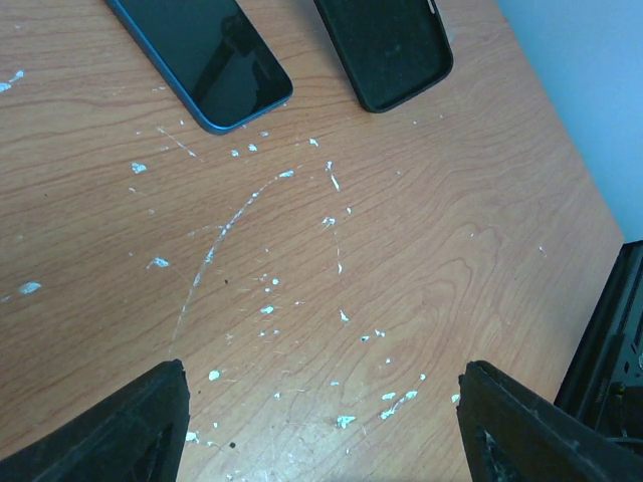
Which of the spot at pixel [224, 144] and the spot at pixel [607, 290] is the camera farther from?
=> spot at pixel [607, 290]
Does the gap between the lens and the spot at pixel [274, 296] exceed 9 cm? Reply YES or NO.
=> YES
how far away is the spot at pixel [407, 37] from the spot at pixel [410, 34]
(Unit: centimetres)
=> 0.4
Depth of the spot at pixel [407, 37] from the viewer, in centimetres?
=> 29.0
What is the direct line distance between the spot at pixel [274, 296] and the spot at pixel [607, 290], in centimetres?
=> 43.6
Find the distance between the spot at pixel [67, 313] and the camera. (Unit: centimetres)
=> 15.1
